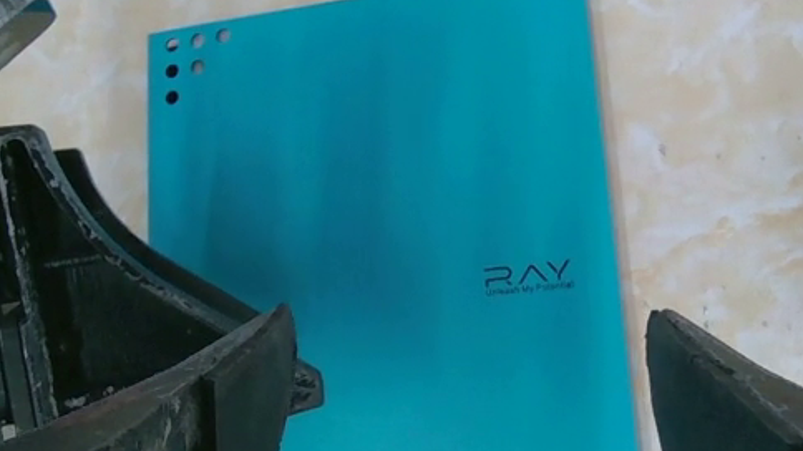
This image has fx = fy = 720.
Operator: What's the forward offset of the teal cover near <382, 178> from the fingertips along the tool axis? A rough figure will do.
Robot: around 17 centimeters
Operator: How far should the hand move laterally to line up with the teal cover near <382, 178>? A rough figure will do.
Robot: left: 5 centimeters
